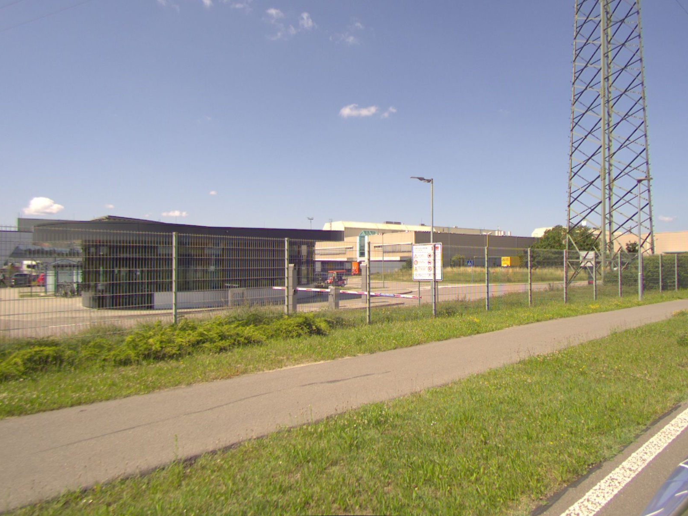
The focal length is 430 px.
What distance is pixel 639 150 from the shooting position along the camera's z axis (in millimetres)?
28095

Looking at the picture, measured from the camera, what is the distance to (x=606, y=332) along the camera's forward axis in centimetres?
874

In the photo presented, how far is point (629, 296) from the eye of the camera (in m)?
18.0

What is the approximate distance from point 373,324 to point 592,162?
86.3 feet

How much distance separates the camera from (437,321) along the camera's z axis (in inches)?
393

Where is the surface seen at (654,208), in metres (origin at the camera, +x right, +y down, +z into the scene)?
(20.70, -3.15, 28.12)

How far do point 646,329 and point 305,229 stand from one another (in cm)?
2228

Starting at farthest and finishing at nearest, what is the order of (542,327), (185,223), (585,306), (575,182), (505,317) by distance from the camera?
1. (575,182)
2. (185,223)
3. (585,306)
4. (505,317)
5. (542,327)

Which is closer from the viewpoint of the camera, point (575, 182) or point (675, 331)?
point (675, 331)

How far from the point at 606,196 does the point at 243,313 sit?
89.7 feet

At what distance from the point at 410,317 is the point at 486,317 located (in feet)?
6.84

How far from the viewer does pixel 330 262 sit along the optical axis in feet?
33.2

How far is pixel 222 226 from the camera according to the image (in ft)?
79.4

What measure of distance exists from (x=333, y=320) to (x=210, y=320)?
3227mm

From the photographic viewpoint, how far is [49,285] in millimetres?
6350

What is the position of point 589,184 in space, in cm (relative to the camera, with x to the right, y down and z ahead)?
(1686, -486, 2901)

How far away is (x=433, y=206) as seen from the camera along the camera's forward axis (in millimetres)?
19054

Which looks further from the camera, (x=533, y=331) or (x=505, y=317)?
(x=505, y=317)

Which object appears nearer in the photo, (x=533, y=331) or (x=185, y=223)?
(x=533, y=331)

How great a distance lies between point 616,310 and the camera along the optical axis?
45.4 feet

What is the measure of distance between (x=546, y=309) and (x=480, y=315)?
2251 mm

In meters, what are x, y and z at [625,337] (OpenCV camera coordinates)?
(5.43, 1.48, 8.18)

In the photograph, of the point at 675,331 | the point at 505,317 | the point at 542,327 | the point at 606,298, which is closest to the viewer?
the point at 675,331
